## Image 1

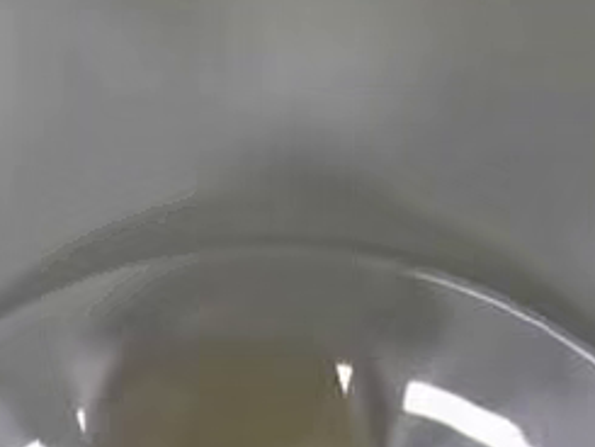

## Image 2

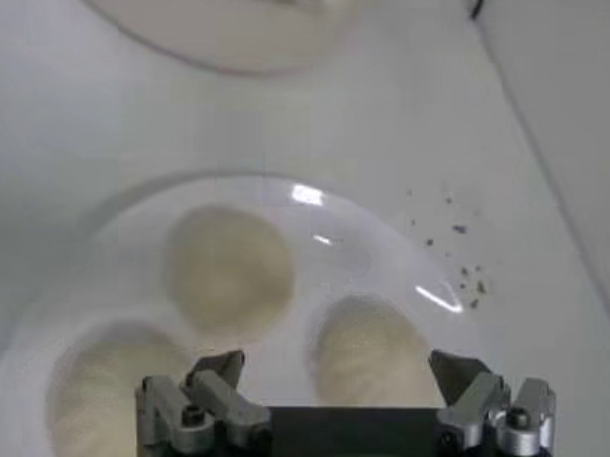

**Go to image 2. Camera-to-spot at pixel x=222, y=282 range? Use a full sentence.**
In camera coordinates, the spot at pixel x=222, y=282 has a depth of 327 mm.

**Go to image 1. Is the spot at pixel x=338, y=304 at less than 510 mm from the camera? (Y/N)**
Y

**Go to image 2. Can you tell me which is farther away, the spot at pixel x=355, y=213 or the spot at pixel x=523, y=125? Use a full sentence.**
Checking the spot at pixel x=355, y=213 against the spot at pixel x=523, y=125, the farther from the camera turns out to be the spot at pixel x=523, y=125.

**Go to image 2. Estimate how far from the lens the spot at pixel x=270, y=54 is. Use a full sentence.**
The spot at pixel x=270, y=54 has a depth from the camera of 396 mm.

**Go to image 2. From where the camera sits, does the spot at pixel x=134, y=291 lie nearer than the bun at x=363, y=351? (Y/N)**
Y

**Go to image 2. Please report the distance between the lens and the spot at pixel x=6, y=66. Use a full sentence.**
The image puts the spot at pixel x=6, y=66 at a depth of 345 mm.

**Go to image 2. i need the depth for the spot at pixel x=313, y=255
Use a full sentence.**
By my estimate, the spot at pixel x=313, y=255 is 359 mm from the camera.

